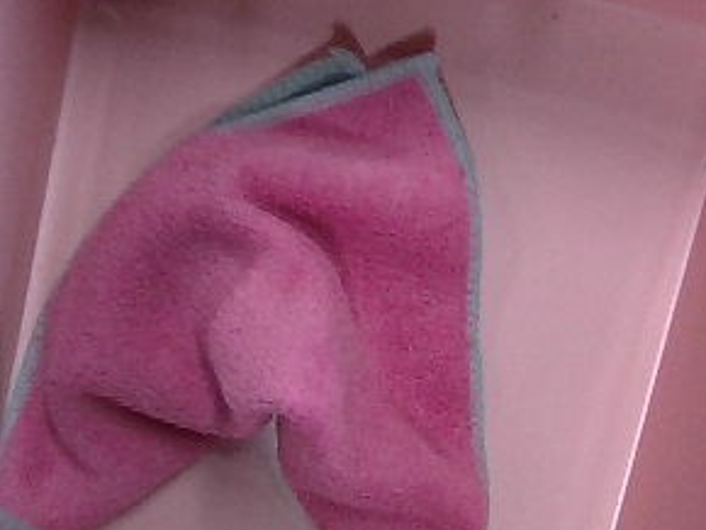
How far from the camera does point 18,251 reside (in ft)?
1.22

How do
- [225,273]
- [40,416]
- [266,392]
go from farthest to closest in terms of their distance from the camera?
[40,416] > [225,273] > [266,392]

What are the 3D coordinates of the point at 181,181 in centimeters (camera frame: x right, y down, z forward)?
(-5.4, -2.7, 36.0)

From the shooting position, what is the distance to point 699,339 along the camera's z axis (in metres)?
0.38

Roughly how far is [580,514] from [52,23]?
250 mm

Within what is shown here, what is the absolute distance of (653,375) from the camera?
1.325 feet

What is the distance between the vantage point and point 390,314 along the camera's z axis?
15.31 inches

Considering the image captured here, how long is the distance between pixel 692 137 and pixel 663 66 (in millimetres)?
27

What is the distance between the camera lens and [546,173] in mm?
392

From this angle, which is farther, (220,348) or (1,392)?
(1,392)

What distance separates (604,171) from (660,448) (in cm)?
9.9

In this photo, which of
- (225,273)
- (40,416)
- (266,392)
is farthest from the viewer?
(40,416)

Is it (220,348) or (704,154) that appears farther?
(704,154)

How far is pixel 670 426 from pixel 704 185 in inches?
3.36

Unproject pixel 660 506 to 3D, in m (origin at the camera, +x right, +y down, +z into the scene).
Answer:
(0.105, 0.082, 0.380)

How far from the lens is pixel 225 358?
346 millimetres

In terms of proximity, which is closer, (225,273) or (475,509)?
(225,273)

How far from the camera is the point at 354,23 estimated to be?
0.38 meters

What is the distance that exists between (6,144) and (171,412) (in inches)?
3.99

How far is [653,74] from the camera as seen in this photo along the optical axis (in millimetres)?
386

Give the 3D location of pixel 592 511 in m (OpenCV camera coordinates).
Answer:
(0.088, 0.091, 0.412)

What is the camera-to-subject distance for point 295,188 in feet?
1.18

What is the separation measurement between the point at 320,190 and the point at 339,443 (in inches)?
3.19
